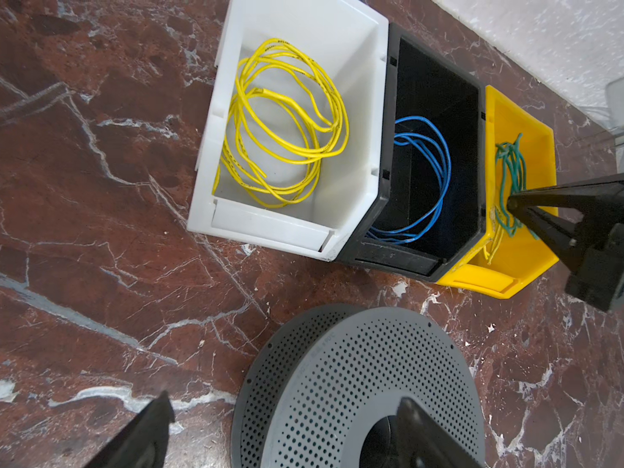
**Say whether the black bin @ (436,88) is left of the gripper.
(a) No
(b) Yes**
(a)

**Work out how far the gripper fingertips are from the yellow coil @ (281,200).
(a) 1655 mm
(b) 177 mm
(c) 373 mm
(d) 786 mm**
(b)

**you're the gripper. is the white bin @ (316,26) less than 600 mm from your fingertips?
(a) Yes
(b) No**
(a)

